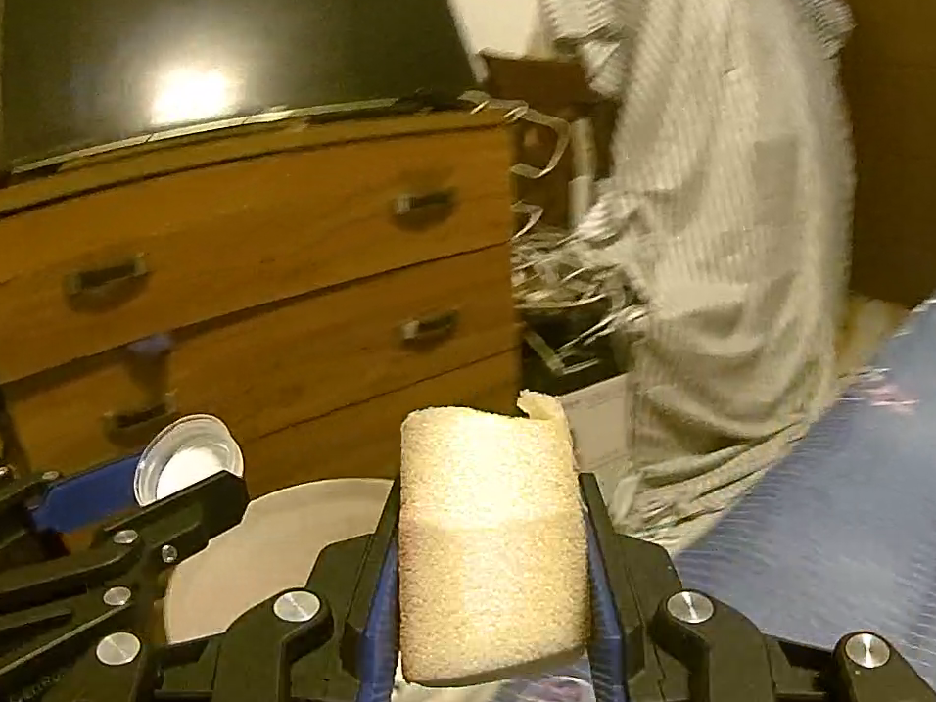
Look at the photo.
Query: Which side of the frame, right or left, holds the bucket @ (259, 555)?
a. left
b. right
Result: a.
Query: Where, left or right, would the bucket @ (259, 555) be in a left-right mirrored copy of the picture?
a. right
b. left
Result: a.
